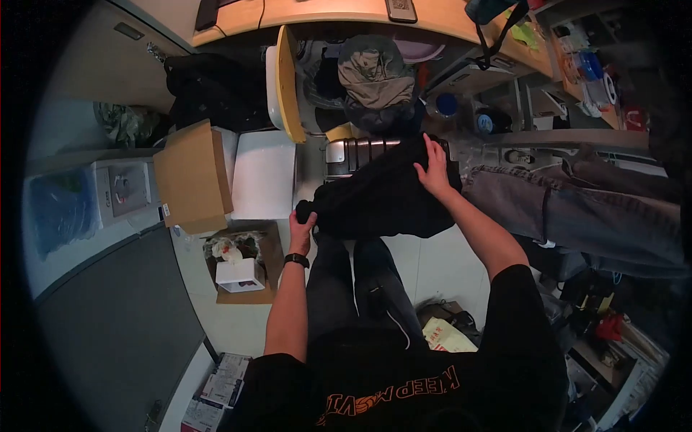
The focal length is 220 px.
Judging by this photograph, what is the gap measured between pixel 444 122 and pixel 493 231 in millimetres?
928

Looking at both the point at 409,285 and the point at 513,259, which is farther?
the point at 409,285

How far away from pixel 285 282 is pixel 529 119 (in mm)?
1264

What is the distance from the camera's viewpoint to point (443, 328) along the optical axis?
4.011ft

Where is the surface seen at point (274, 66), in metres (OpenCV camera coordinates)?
(-0.217, -0.368, 0.431)

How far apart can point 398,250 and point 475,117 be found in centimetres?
98.7

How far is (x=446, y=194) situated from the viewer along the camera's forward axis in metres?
0.492

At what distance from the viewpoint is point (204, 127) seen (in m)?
0.623

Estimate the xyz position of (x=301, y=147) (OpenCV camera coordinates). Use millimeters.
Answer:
(-348, -382, 1206)

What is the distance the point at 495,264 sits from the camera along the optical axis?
33.2cm

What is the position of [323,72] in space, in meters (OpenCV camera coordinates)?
(-0.138, -0.503, 0.662)

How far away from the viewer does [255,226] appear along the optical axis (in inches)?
40.75

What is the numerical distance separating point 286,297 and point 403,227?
1.421 feet

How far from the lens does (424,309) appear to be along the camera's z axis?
58.17 inches

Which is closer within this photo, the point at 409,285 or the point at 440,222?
the point at 440,222

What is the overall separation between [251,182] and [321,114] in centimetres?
43.1

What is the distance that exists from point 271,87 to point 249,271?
33.71 inches

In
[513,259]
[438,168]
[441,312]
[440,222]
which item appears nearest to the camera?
[513,259]

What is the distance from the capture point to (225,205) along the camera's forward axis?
0.714 metres

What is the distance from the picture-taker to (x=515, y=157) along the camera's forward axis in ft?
4.211

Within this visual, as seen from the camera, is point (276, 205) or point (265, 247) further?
point (265, 247)

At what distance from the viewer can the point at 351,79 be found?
579 millimetres

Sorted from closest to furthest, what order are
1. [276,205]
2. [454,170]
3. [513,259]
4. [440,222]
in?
[513,259], [454,170], [440,222], [276,205]
